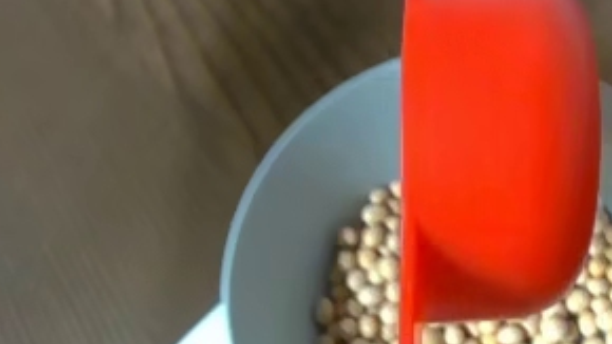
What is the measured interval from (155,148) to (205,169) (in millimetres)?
34

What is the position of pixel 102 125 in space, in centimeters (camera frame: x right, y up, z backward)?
(-10.1, 2.3, -36.5)

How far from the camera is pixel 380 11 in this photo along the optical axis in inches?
12.60

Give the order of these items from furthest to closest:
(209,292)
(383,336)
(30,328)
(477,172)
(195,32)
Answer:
(195,32)
(30,328)
(209,292)
(383,336)
(477,172)

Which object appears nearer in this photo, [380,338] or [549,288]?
[549,288]

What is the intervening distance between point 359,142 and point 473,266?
11.9 cm

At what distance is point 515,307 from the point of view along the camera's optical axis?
97 mm

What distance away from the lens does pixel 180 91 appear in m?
0.352

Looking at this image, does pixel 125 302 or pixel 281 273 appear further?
pixel 125 302

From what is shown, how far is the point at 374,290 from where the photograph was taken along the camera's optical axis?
205 millimetres

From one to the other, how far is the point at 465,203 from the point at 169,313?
9.01 inches

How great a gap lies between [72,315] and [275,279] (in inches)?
6.13

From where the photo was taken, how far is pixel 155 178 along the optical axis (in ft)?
1.097

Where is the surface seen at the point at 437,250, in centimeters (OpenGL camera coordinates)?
(1.8, -1.1, -9.2)

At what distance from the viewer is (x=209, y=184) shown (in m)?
0.319

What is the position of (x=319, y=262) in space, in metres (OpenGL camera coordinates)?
(0.005, -0.028, -0.214)

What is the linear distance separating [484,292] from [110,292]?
0.250 meters

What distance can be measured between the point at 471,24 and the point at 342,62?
22.1 centimetres

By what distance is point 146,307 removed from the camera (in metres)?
0.305

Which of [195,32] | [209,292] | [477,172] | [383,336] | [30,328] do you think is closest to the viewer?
[477,172]

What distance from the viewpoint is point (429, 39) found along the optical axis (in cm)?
9.6

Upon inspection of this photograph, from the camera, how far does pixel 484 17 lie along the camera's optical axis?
0.098 meters

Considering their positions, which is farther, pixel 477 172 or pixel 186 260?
pixel 186 260
